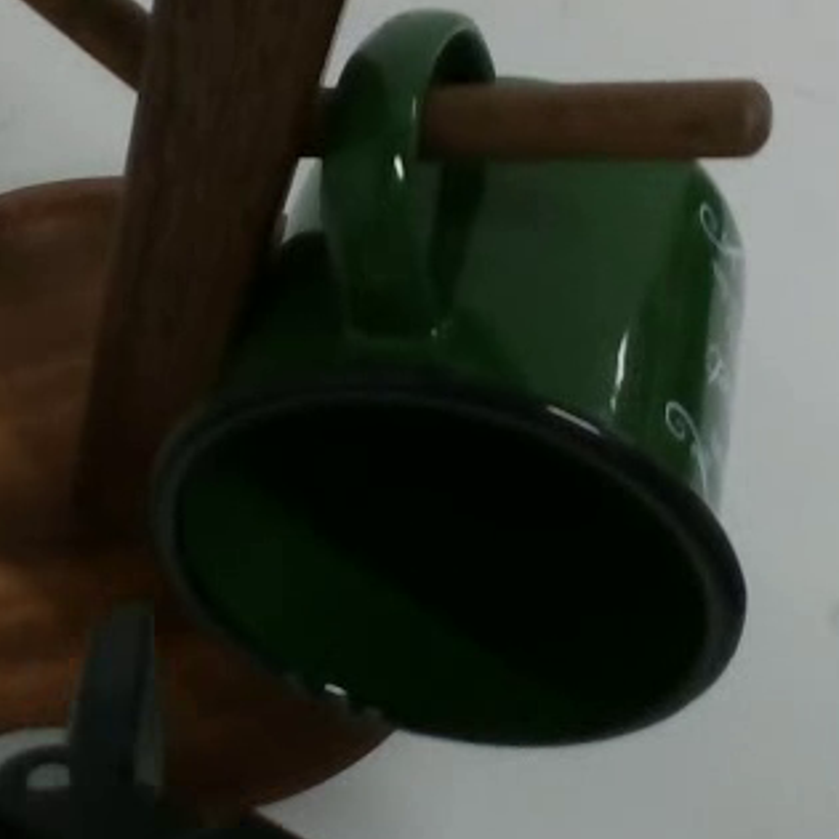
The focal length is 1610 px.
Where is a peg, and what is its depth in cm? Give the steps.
Location: (584, 118)
Edges: (427, 122), (770, 118)
Span in the image = √((770 - 427)² + (122 - 118)²) = 343 px
Real span ≈ 4.3 cm
Depth = focal length × real span / span in the image = 1610 × 4.3 / 343 = 20.2 cm
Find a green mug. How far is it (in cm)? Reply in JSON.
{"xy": [558, 339], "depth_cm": 22.1}
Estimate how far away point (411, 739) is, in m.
0.328
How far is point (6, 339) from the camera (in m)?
0.327
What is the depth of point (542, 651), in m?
0.263
